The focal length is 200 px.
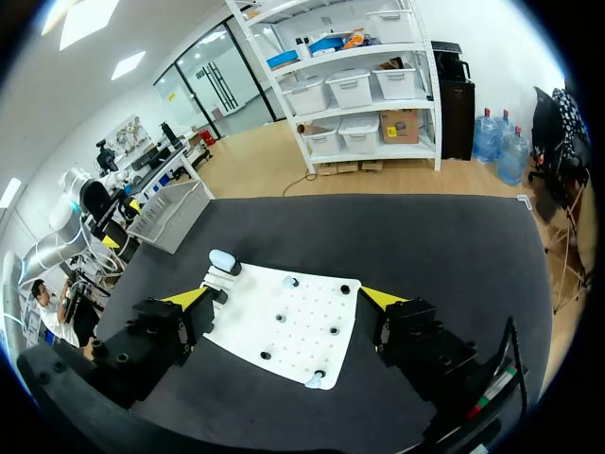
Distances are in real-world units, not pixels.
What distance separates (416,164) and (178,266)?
1.774m

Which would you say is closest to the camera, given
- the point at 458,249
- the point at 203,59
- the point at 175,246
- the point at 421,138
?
the point at 458,249

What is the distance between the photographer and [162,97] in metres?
3.474

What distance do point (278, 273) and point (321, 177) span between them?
5.097 ft

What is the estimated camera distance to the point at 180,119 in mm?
3991

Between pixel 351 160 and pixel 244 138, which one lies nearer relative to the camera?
pixel 351 160

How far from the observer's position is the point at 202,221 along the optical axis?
1.781 feet

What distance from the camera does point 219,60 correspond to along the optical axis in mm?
2677

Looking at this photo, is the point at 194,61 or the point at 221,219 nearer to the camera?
the point at 221,219

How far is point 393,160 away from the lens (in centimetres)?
155.2

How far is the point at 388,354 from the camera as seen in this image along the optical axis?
62 mm

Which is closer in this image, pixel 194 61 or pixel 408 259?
pixel 408 259

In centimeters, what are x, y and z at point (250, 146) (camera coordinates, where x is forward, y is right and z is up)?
(302.5, -63.8, 120.0)

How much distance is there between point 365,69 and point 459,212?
53.94 inches

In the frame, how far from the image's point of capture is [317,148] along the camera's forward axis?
165.2cm

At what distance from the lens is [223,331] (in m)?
0.279

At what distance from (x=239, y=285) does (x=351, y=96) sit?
132.3 cm

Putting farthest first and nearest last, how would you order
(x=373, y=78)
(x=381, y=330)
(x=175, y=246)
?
(x=373, y=78), (x=175, y=246), (x=381, y=330)

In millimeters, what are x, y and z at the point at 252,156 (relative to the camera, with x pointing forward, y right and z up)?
(2682, -531, 901)

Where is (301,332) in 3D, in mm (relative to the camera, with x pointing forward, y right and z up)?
(242, 14, -152)

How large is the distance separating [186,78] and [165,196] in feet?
13.611

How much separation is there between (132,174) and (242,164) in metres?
1.489

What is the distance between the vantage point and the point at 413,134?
1.282 meters
